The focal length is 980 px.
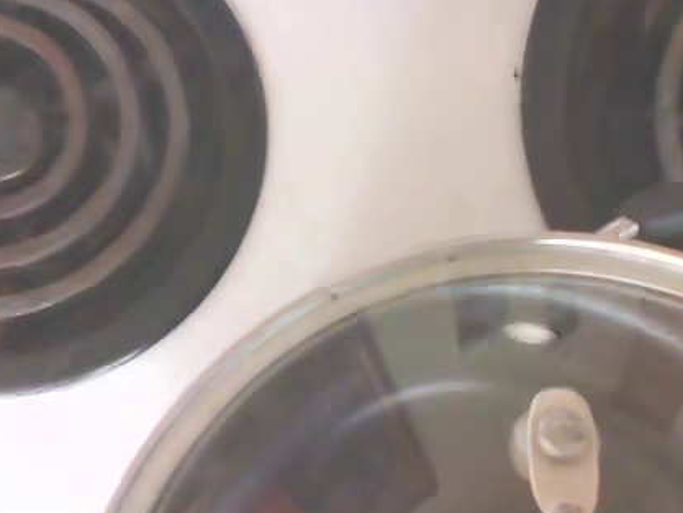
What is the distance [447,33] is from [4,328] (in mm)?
212

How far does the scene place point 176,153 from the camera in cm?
39.4

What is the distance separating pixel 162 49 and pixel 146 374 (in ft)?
0.432

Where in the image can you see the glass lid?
[495, 458]

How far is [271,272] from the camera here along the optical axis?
38.7cm

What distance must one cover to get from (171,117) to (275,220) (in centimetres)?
6.0

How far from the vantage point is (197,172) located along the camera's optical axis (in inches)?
15.48

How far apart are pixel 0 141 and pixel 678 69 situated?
10.66 inches

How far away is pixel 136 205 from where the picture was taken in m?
0.390

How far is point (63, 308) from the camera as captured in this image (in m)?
0.383

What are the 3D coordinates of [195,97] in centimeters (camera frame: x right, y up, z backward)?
(-5.9, 6.4, -39.9)

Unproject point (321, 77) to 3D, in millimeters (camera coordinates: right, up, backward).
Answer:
(-8, 73, -402)

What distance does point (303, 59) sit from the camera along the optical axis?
403 mm

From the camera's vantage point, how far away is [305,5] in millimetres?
408

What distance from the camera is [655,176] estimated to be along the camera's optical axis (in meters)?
0.382
